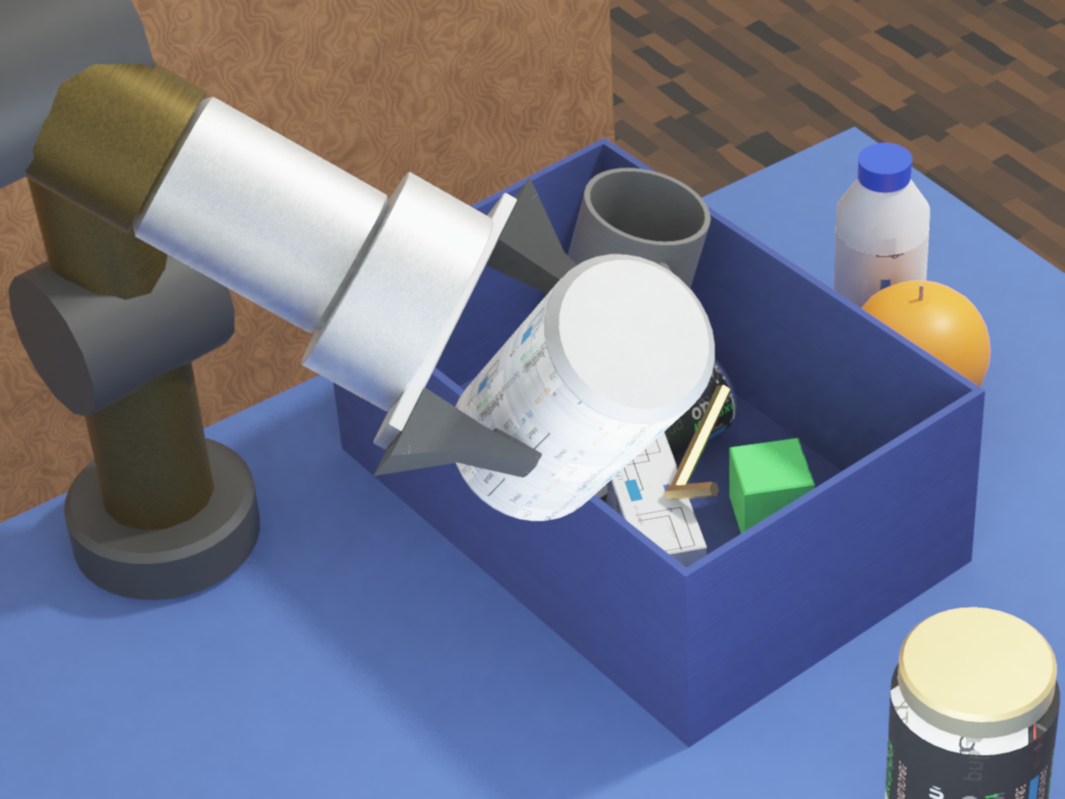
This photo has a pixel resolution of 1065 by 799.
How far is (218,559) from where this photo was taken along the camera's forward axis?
4.584 feet

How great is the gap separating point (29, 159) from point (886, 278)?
2.190 feet

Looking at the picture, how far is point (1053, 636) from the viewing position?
1.349 metres

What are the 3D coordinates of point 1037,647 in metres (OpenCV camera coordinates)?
(0.224, 0.110, 1.158)

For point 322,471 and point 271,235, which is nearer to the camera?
point 271,235

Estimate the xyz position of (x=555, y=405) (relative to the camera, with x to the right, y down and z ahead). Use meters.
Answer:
(0.008, 0.002, 0.946)

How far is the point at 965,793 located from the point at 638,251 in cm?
36.6

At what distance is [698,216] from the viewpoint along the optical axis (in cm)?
142.4

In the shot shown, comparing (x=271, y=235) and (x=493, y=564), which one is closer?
(x=271, y=235)

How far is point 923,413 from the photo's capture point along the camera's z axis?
136.0 cm

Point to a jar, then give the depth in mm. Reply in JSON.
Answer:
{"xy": [973, 709], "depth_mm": 1132}

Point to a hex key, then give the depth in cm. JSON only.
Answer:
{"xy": [694, 452], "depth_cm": 138.3}

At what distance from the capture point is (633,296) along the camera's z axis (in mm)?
949

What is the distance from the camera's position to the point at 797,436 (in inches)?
57.84

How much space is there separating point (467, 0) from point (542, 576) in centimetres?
62.5

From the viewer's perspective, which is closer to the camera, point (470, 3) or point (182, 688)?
point (182, 688)

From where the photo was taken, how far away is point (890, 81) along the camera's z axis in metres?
3.042

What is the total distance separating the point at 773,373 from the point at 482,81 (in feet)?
1.704

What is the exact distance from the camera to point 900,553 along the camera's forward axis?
134.2 cm
